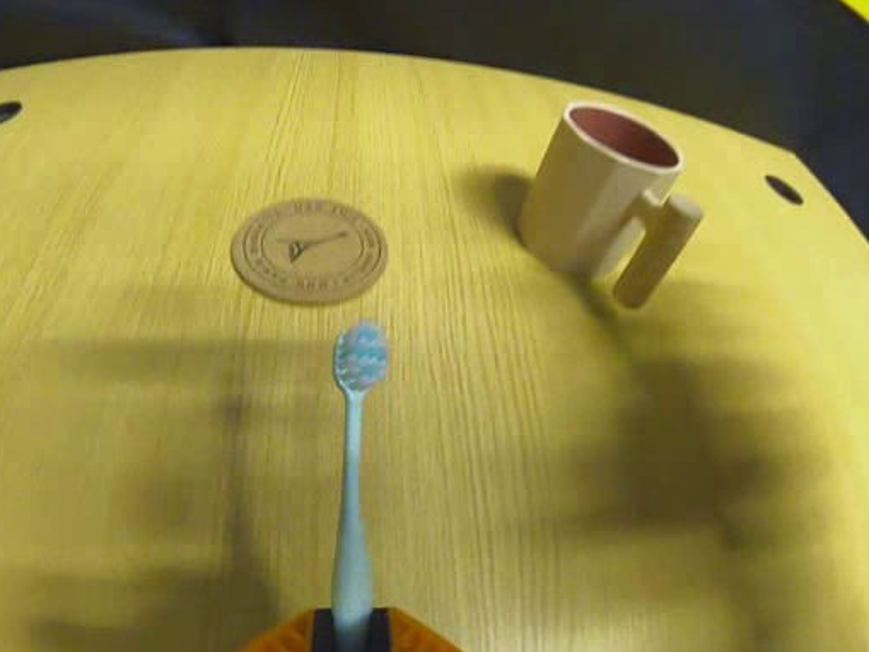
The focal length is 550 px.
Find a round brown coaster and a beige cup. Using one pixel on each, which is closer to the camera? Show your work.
Round brown coaster: at (309, 253), depth ≈ 31.0 cm
Beige cup: at (605, 207), depth ≈ 26.5 cm
Compare the depths: 26.5 < 31.0
Answer: beige cup
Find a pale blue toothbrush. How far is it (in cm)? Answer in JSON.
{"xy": [354, 611], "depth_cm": 12.9}
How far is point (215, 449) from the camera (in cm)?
23.7
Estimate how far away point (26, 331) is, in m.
0.261
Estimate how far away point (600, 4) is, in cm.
38.5
